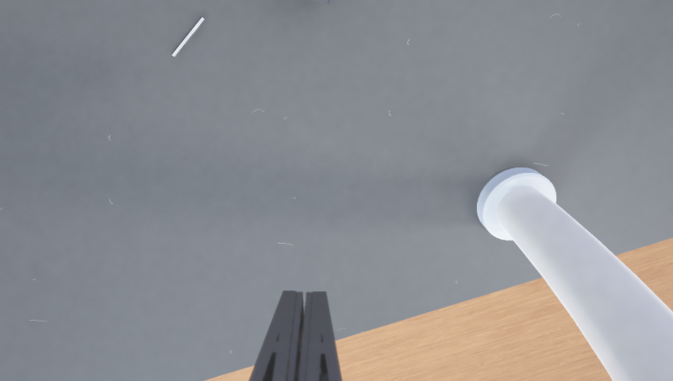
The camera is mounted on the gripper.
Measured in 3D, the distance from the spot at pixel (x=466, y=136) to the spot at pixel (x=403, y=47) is 4.9 in.
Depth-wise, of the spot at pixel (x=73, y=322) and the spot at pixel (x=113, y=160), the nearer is the spot at pixel (x=113, y=160).
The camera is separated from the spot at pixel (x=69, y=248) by 18.5 in.
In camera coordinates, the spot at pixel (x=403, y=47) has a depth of 16.4 in.
